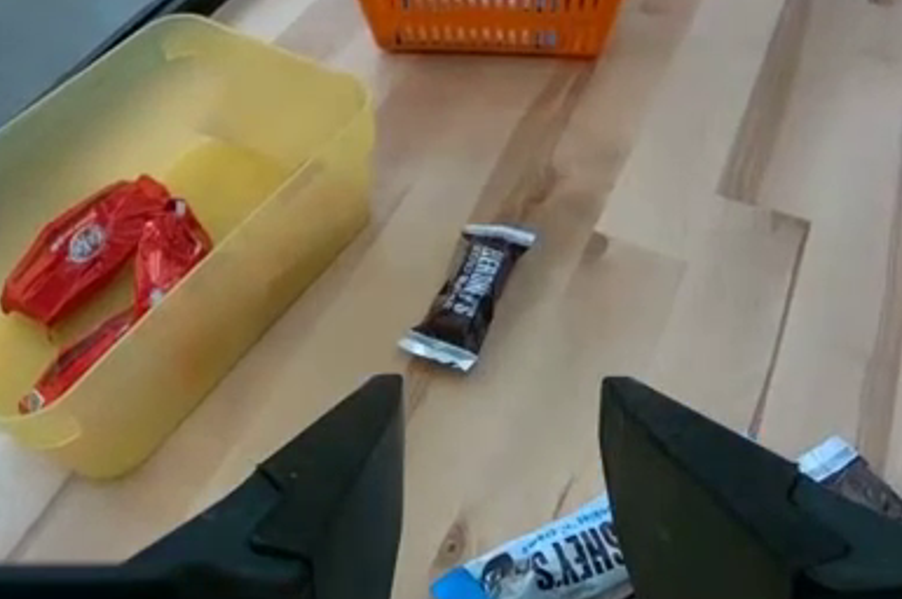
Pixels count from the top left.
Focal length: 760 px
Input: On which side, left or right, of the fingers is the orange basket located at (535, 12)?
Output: Right.
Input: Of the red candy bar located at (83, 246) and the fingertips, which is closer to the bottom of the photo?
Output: The fingertips.
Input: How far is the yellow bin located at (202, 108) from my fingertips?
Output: Approx. 316 mm.
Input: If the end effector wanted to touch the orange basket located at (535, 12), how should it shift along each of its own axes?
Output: Right: 40 mm, up: 50 mm, forward: 319 mm.
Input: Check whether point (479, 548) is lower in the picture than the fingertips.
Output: Yes.
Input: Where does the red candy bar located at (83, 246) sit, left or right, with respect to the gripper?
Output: Left.
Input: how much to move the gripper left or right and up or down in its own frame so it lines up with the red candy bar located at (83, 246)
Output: Left: 162 mm, down: 43 mm.
